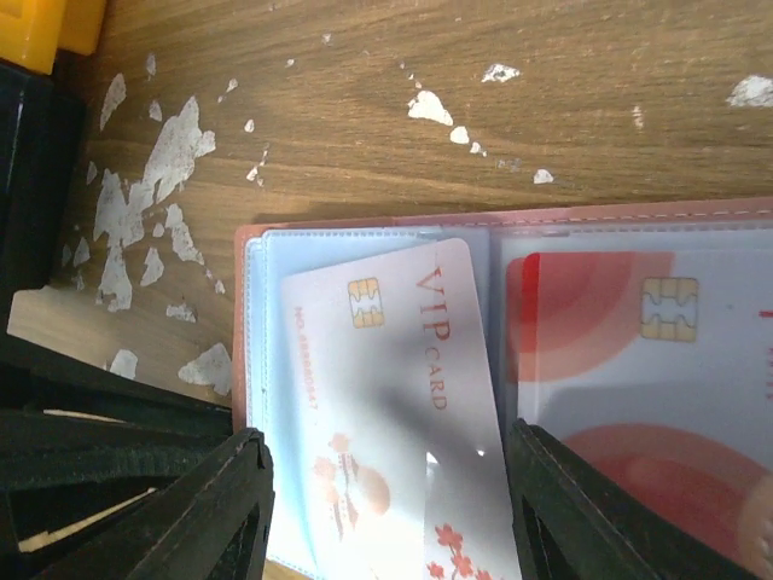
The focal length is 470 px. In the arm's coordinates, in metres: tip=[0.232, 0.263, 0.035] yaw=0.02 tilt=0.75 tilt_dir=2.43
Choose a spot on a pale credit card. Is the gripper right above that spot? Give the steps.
Pale credit card: pixel (401, 447)
Where the gripper would land: (424, 438)
Gap right in the image ≈ -0.006 m
Gap up in the image ≈ -0.003 m
Image right, in the arm's axes = (cos(yaw), sin(yaw)) = (cos(0.02), sin(0.02)) = (1.000, 0.020)
Image up, in the arm's axes = (-sin(yaw), cos(yaw)) = (-0.020, 1.000)
Move = gap right × image right + gap up × image up = -0.006 × (1.000, 0.020) + (-0.003) × (-0.020, 1.000) = (-0.006, -0.003) m
Target = tip + move = (0.232, 0.263) + (-0.006, -0.003) = (0.226, 0.260) m
Distance to move = √((-0.006)² + (-0.003)²) = 0.007 m
Lined up (within 0.02 m)? 0.007 < 0.02, so yes
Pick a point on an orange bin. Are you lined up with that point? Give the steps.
Orange bin: pixel (36, 27)
Where the gripper would land: (424, 438)
Gap right in the image ≈ -0.146 m
Gap up in the image ≈ 0.132 m
Image right, in the arm's axes = (cos(yaw), sin(yaw)) = (cos(0.02), sin(0.02)) = (1.000, 0.020)
Image up, in the arm's axes = (-sin(yaw), cos(yaw)) = (-0.020, 1.000)
Move = gap right × image right + gap up × image up = -0.146 × (1.000, 0.020) + 0.132 × (-0.020, 1.000) = (-0.149, 0.129) m
Target = tip + move = (0.232, 0.263) + (-0.149, 0.129) = (0.083, 0.392) m
Distance to move = √((-0.149)² + 0.129²) = 0.197 m
Lined up (within 0.02 m)? 0.197 ≥ 0.02, so no
